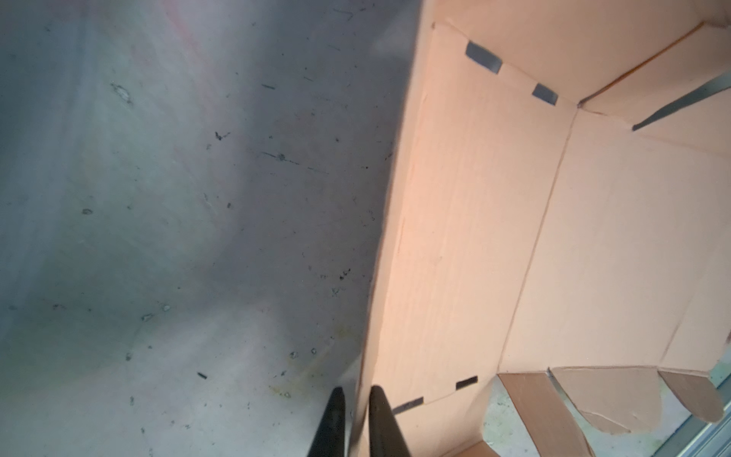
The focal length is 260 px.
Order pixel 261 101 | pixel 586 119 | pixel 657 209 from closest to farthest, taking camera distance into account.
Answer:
pixel 261 101 → pixel 586 119 → pixel 657 209

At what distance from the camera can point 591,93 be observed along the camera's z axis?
126mm

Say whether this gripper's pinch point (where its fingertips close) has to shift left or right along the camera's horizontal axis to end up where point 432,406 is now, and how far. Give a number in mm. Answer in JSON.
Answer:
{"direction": "right", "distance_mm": 45}

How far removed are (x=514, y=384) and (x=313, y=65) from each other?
19.8cm

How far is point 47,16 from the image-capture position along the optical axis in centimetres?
9.5

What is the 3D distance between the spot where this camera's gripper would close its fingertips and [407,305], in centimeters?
4.7

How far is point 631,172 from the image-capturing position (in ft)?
0.51

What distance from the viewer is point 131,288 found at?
118mm

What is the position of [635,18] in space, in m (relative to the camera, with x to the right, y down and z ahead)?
(0.110, -0.085, 0.102)

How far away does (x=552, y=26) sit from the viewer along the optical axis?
0.330 ft

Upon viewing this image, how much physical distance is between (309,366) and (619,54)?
192 millimetres

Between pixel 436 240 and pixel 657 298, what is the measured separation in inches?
7.80

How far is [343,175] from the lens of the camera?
12.5 cm

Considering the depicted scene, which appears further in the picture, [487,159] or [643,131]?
[643,131]

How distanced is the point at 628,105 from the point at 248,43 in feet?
0.61

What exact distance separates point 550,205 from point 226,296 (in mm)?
181

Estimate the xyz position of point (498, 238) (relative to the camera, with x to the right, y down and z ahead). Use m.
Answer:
(0.079, -0.005, 0.140)

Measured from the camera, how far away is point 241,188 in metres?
0.12

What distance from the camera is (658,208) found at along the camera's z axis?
16.9 cm

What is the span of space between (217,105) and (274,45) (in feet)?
0.11

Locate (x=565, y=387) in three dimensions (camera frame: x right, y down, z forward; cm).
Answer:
(13.8, 8.4, 16.7)

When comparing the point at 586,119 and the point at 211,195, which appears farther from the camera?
the point at 586,119

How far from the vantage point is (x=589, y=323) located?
0.17 m

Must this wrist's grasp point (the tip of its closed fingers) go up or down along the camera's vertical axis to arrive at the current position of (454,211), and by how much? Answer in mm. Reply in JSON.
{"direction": "up", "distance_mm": 68}

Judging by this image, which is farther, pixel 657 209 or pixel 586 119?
pixel 657 209

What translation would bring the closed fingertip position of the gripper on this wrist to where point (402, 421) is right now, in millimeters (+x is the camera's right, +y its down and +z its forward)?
(26, 35, 43)

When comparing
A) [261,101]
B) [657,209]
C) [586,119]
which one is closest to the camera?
[261,101]
